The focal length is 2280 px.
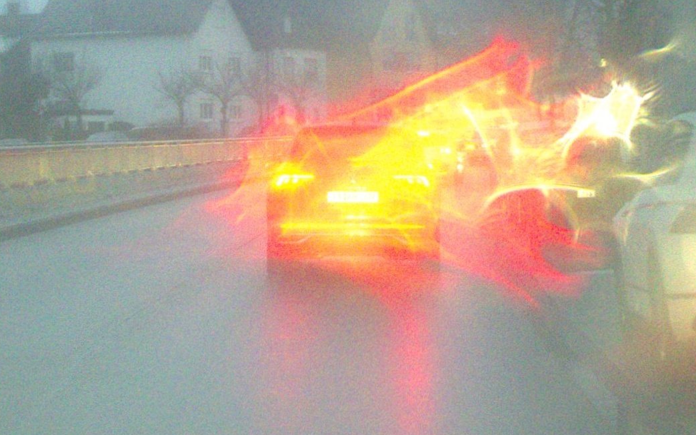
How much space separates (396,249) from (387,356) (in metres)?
1.06

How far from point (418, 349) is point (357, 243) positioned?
1198 mm

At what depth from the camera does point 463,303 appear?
22.6 m

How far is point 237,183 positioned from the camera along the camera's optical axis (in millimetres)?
22848

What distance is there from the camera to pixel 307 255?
22683mm

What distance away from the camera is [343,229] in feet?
74.3

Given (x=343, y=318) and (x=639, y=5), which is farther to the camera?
(x=639, y=5)

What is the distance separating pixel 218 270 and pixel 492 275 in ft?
8.90

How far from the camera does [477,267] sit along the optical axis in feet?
74.2

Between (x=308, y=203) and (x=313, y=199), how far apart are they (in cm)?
7

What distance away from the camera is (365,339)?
22.6m

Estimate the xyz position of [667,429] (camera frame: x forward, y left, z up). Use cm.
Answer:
(1245, -173, -114)

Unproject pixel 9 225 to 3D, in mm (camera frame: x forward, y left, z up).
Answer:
(31200, 4640, -116)

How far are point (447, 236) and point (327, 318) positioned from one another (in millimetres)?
1435

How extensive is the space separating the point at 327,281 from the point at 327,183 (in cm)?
97

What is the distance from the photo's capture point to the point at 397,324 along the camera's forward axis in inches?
892

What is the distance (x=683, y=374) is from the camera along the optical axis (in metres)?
13.5

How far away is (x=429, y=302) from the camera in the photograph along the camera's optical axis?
22515 millimetres

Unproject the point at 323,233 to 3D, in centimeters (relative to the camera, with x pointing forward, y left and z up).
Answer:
(2265, 24, -16)
